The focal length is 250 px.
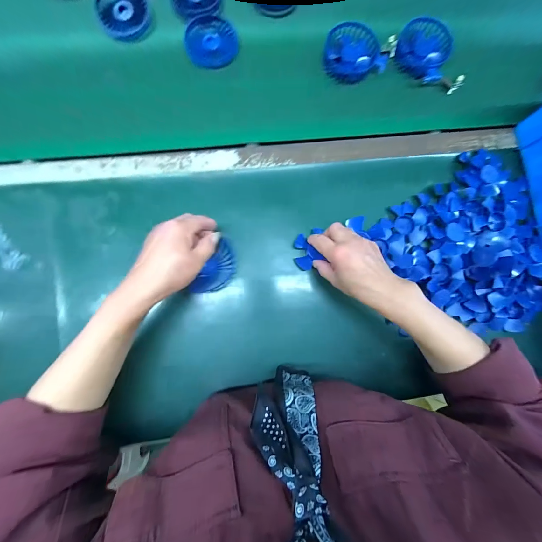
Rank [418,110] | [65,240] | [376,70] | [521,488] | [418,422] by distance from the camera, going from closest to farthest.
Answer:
[521,488] → [418,422] → [65,240] → [376,70] → [418,110]

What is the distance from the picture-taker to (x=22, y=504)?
0.210 metres

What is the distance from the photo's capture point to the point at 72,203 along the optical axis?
1.266ft

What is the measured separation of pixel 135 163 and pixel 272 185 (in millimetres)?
222

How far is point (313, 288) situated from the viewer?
0.467 meters

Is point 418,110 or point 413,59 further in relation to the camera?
point 418,110

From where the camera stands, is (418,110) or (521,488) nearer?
(521,488)

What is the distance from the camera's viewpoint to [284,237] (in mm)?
448

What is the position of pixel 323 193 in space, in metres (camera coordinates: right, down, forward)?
(0.091, -0.133, 0.436)

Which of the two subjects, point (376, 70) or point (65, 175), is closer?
point (65, 175)

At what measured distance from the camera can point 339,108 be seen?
511mm

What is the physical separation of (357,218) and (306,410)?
0.907 feet

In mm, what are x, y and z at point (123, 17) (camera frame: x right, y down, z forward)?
(-245, -423, 422)

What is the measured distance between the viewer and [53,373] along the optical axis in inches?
10.18

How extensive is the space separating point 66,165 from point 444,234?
59.8 cm

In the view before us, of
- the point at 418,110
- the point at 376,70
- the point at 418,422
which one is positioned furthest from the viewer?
the point at 418,110

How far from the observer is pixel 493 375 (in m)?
0.293

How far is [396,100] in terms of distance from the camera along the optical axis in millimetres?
490

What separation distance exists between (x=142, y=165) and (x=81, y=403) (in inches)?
13.25

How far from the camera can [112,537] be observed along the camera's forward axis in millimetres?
191

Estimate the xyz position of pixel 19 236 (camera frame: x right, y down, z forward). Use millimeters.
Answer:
(-369, -51, 372)

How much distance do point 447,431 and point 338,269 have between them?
0.627ft

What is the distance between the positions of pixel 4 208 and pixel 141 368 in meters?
0.310
